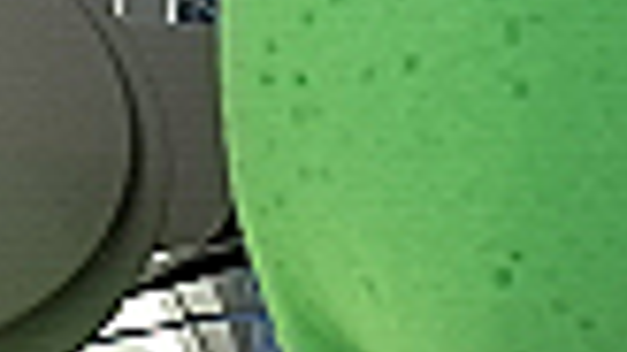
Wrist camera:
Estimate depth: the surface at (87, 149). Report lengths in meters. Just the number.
0.170
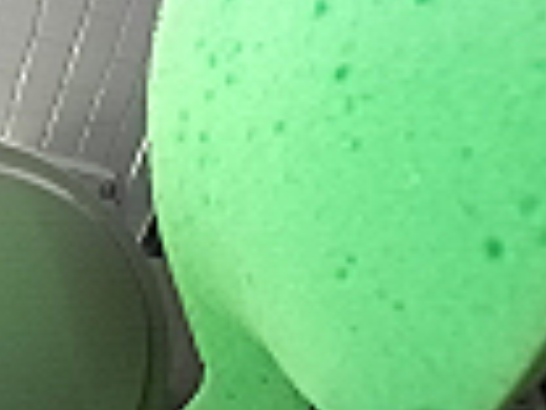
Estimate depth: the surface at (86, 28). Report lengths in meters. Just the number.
0.904
